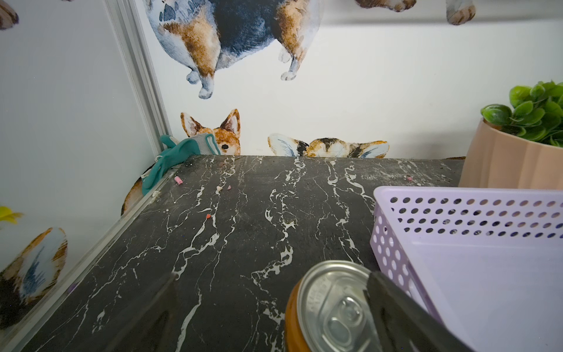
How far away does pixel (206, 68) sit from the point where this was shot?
16.4 in.

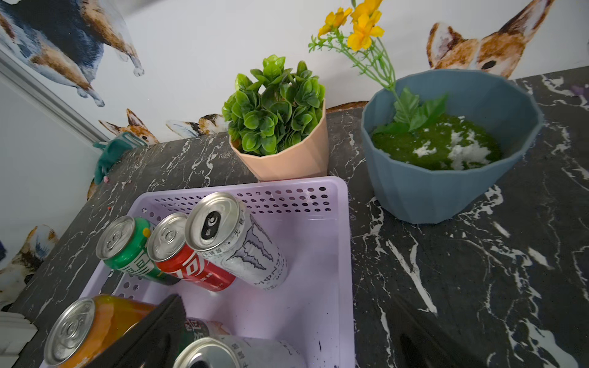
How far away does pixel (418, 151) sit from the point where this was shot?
9.4 in.

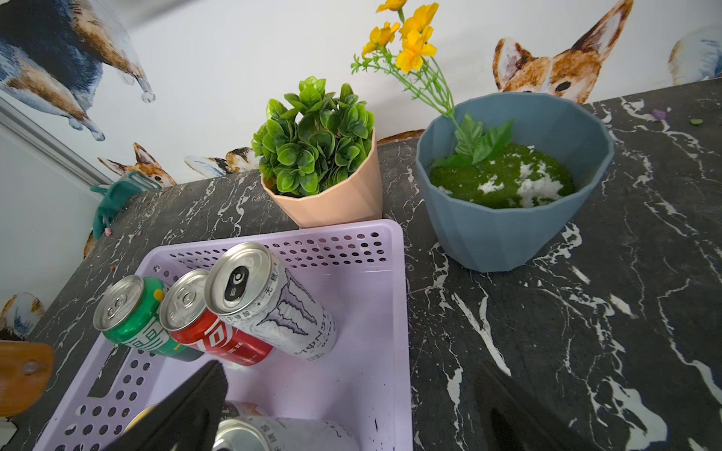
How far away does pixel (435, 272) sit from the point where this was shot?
11.6 in.

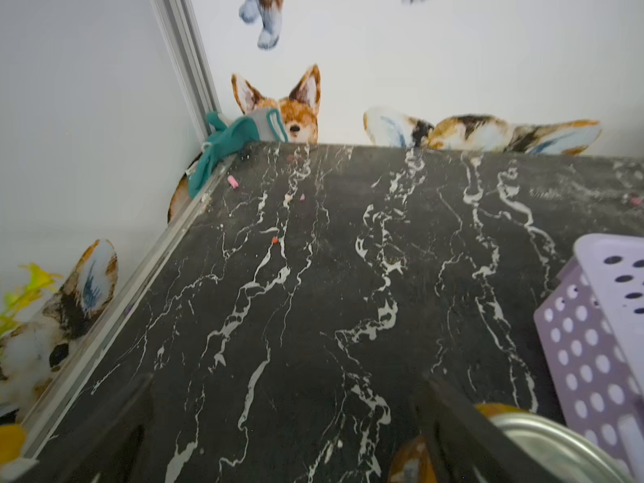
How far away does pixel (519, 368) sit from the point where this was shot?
8.7 in.

